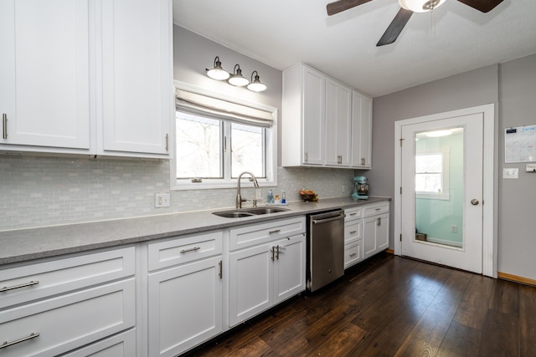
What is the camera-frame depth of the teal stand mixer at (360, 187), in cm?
362.4
